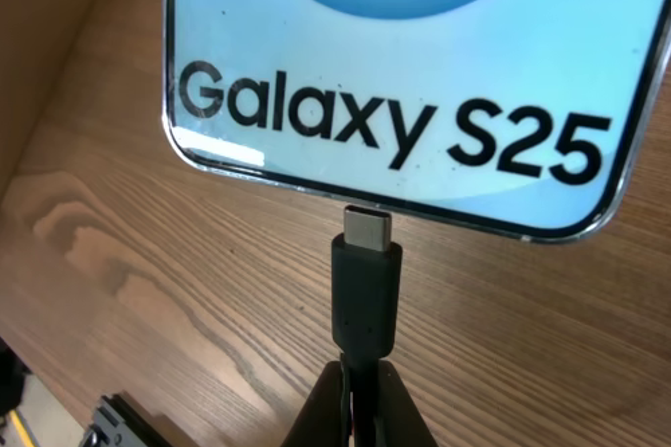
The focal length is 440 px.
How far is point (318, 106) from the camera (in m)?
0.07
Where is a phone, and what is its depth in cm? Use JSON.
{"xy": [443, 101], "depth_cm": 6.2}
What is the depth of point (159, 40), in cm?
57.6
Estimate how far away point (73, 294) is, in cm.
54.1
